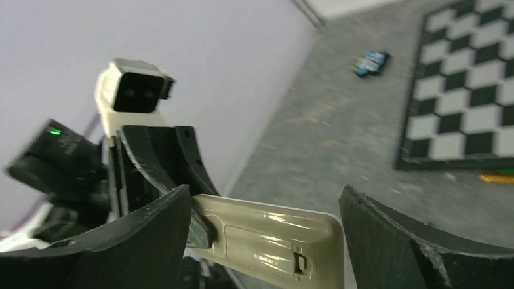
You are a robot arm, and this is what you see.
do i go right to grab the chessboard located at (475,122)? Write 1 for yes and 0 for no.
Answer:
1
What's the forward offset of the chessboard from the fingertips along the tool axis, in cm? Number only.
Answer:
17.9
